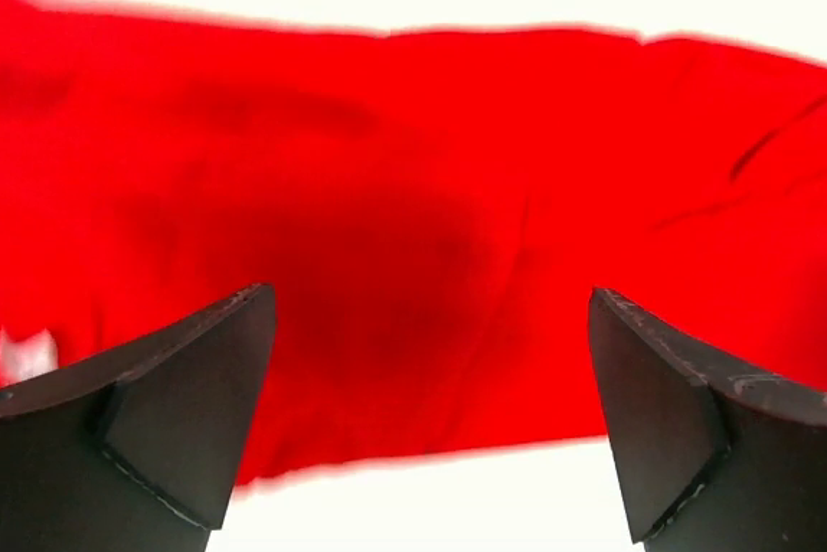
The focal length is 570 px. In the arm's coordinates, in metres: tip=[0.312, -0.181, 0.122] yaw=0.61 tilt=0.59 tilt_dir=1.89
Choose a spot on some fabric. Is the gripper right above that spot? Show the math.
Fabric: pixel (435, 190)
Spot straight below the gripper: (394, 202)
Gap right in the image ≈ 0.018 m
Gap up in the image ≈ 0.005 m
Image right, in the arm's axes = (cos(yaw), sin(yaw)) = (cos(0.61), sin(0.61)) = (0.820, 0.573)
Image up, in the arm's axes = (-sin(yaw), cos(yaw)) = (-0.573, 0.820)
Move = gap right * image right + gap up * image up = 0.018 * (0.820, 0.573) + 0.005 * (-0.573, 0.820) = (0.012, 0.014) m
Target = tip + move = (0.312, -0.181) + (0.012, 0.014) = (0.324, -0.167) m
Distance to move = sqrt(0.012^2 + 0.014^2) = 0.018 m
Lined up (within 0.02 m)? 0.018 < 0.02, so yes
